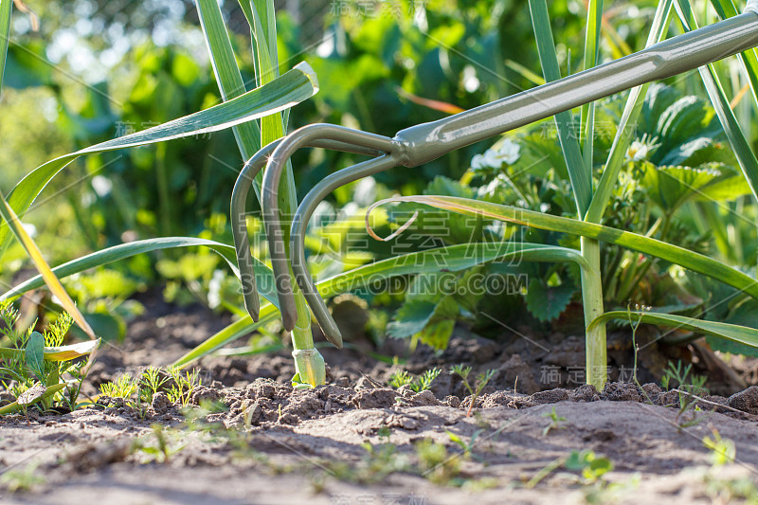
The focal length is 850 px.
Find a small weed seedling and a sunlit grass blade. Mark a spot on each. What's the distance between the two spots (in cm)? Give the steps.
Small weed seedling: pixel (685, 391), depth ~ 42.2 cm
Sunlit grass blade: pixel (388, 271), depth ~ 43.9 cm
Offset in the image plane ~ 16.0 cm
Depth offset = 43.9 - 42.2 = 1.7 cm
Straight-line distance = sqrt(offset in the image plane**2 + depth offset**2) = sqrt(16.0**2 + 1.7**2) = 16.1 cm
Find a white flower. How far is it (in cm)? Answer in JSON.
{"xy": [497, 155], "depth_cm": 50.6}
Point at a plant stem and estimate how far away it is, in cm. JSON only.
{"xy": [592, 313], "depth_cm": 43.3}
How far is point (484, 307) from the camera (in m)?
0.543
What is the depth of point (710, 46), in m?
0.380
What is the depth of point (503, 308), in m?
0.546
